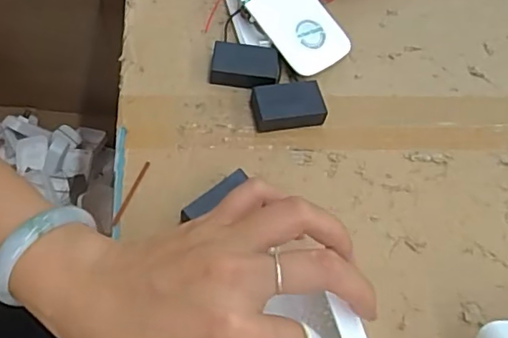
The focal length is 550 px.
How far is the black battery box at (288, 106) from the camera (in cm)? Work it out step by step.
Endpoints: (250, 110), (324, 101)
Actual span ≈ 5.3 cm
Span in pixels = √((324 − 250)² + (110 − 101)²) = 75 px
Depth = focal length × actual span / span in pixels = 550 × 5.3 / 75 = 38.9 cm
